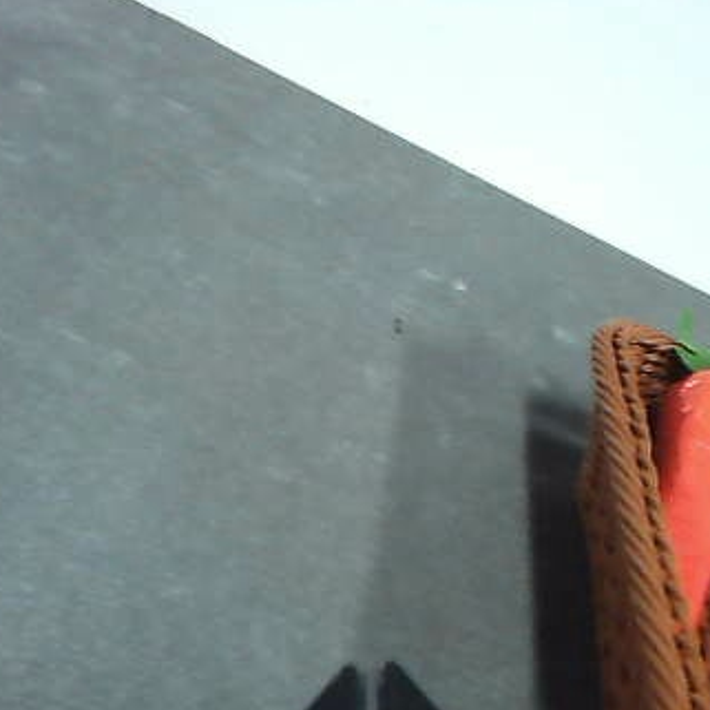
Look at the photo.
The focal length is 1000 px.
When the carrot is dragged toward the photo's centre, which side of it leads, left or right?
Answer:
left
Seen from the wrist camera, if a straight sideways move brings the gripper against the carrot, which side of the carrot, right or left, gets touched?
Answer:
left
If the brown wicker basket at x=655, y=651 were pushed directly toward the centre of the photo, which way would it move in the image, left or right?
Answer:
left
